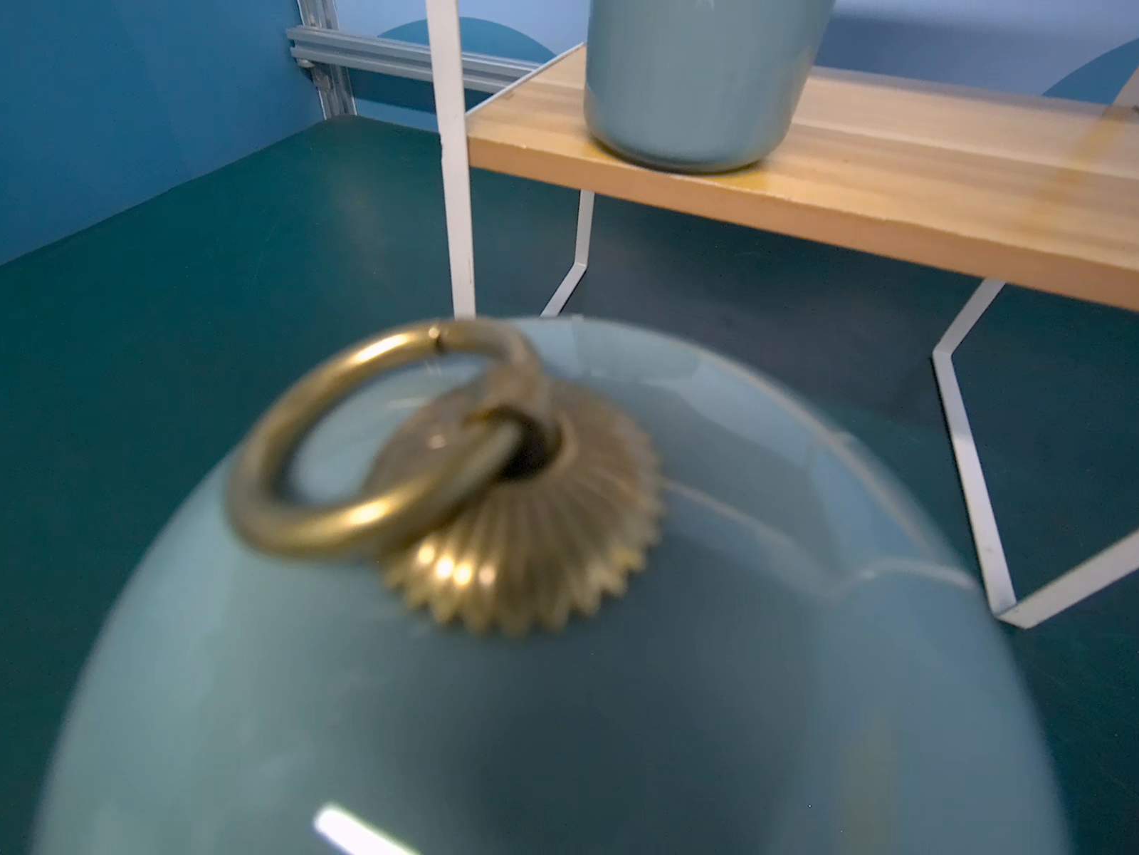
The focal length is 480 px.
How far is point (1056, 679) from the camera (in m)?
0.222
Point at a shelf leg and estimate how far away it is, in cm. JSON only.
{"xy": [582, 262], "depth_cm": 45.5}
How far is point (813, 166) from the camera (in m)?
0.182
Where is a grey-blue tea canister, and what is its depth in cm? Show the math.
Position in the image: (696, 69)
Endpoints: (586, 85), (803, 85)
Apparent size = 803 - 586 = 217 px
Physical size ≈ 7.6 cm
Distance = focal length * physical size / apparent size = 480 * 7.6 / 217 = 16.8 cm
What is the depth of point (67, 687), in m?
0.210
